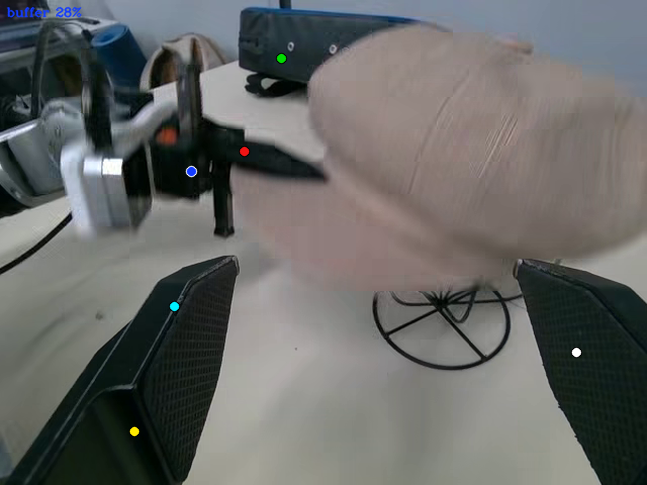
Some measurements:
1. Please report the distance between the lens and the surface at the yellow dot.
0.060 metres.
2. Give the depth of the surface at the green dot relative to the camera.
0.643 metres.
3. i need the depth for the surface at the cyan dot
0.068 metres.
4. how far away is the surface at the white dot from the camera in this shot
0.078 metres.
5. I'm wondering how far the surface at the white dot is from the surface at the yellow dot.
0.081 metres.
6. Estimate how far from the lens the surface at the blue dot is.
0.253 metres.
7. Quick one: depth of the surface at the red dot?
0.256 metres.
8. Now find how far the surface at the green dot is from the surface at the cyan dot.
0.654 metres.
